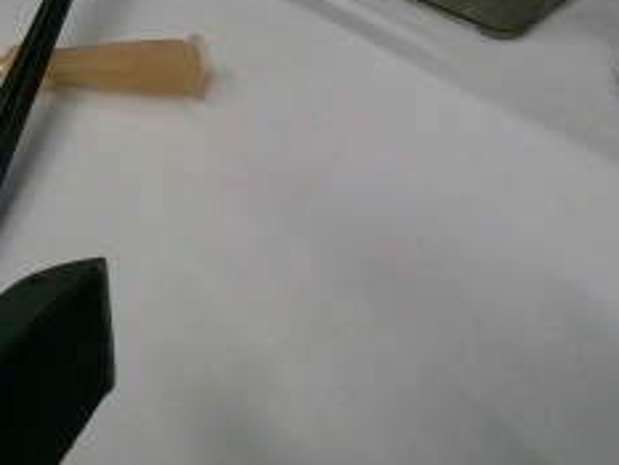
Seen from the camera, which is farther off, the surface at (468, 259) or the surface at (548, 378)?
surface at (468, 259)

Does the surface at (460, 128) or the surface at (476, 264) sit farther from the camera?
surface at (460, 128)

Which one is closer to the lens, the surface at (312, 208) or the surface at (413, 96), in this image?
surface at (312, 208)

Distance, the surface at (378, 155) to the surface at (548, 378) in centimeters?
8.3

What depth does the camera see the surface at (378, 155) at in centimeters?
17.9

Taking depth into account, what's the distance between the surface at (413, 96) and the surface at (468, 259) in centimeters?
6.8

